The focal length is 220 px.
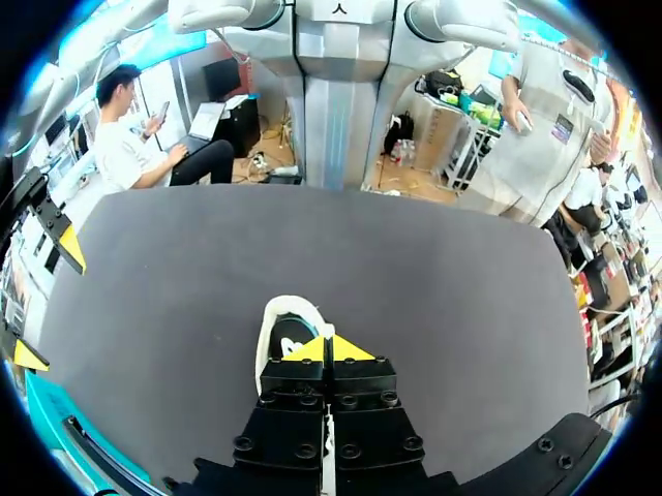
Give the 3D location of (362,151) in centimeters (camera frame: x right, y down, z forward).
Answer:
(11.8, -36.0, 71.1)

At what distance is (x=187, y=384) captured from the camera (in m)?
0.224

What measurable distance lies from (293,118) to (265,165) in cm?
125.6

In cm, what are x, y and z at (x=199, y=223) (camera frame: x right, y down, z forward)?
(-27.2, -6.1, 39.7)

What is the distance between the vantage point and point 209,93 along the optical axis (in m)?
1.191

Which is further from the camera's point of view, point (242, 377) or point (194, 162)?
point (194, 162)

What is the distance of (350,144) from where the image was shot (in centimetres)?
65.1

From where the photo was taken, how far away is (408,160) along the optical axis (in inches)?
73.64

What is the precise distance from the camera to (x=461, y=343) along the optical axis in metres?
0.280

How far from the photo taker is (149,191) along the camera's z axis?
0.468m

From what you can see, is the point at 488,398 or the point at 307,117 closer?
the point at 488,398

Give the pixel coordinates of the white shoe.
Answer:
[284, 320]

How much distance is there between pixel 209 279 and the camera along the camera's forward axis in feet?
1.074

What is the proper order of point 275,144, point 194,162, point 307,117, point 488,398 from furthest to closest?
point 275,144
point 194,162
point 307,117
point 488,398

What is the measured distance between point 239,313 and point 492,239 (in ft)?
1.801

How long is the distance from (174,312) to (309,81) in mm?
692

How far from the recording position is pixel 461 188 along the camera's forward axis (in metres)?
1.743
